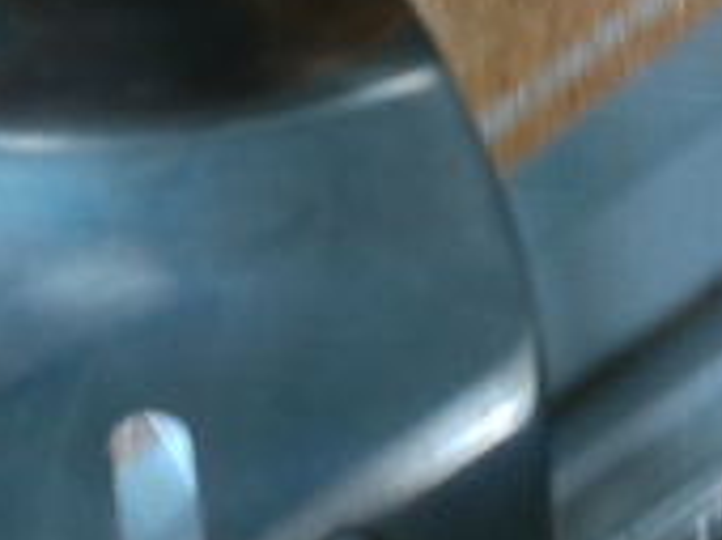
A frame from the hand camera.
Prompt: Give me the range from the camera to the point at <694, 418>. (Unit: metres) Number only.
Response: 0.137

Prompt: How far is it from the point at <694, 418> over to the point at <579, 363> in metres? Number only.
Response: 0.015

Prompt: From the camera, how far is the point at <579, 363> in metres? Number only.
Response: 0.147

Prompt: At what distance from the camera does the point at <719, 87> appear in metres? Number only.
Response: 0.145

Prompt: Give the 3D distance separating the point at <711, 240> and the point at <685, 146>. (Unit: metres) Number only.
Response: 0.011

